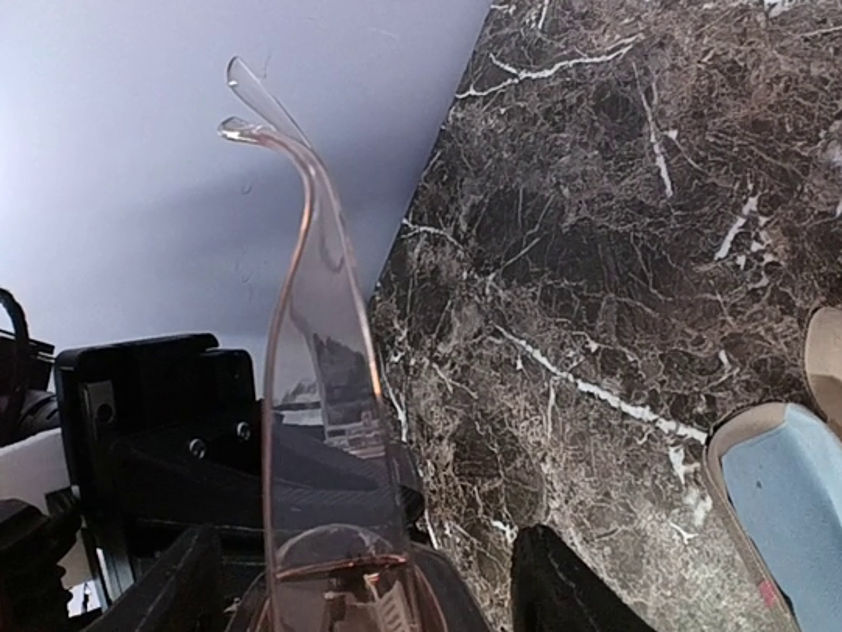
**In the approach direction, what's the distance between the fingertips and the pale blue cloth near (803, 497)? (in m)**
~0.034 metres

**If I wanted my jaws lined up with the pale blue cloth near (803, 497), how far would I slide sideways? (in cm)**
right: 16.7 centimetres

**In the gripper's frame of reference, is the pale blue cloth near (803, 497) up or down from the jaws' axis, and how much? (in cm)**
down: 4.8 centimetres

